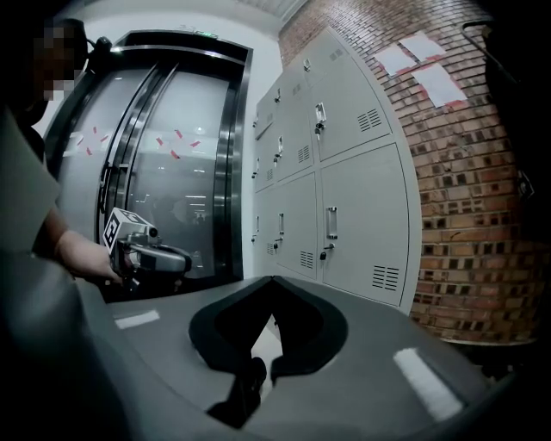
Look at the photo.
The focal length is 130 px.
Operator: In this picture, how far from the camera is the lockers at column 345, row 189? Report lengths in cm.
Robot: Approximately 36.9 cm
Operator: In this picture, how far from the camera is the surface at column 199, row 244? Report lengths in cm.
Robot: Approximately 93.3 cm
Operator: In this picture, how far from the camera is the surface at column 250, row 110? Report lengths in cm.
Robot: Approximately 97.4 cm
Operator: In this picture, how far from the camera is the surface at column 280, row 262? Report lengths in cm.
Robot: Approximately 65.1 cm
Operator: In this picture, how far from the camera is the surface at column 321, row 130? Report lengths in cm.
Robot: Approximately 43.9 cm
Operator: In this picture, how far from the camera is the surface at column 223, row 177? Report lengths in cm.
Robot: Approximately 104.0 cm
